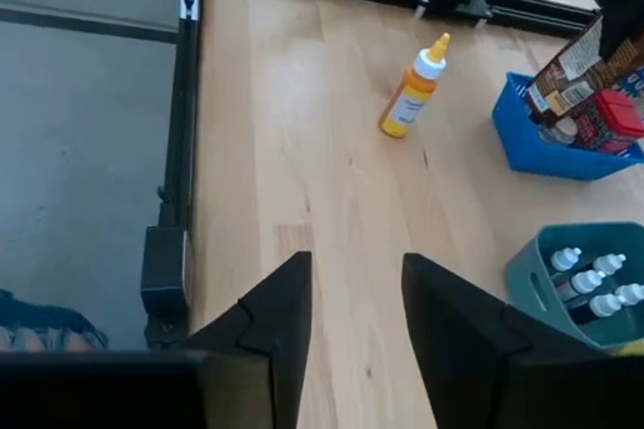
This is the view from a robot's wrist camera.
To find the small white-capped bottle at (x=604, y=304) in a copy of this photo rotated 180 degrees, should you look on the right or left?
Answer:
Left.
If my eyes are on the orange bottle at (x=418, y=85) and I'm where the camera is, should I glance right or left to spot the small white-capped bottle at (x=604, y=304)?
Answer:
Right.
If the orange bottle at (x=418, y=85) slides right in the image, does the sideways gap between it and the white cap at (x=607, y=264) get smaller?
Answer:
Yes.
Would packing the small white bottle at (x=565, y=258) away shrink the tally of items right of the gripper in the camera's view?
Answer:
Yes.
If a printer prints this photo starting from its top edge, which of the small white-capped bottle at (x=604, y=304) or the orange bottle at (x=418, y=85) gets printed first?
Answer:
The orange bottle.
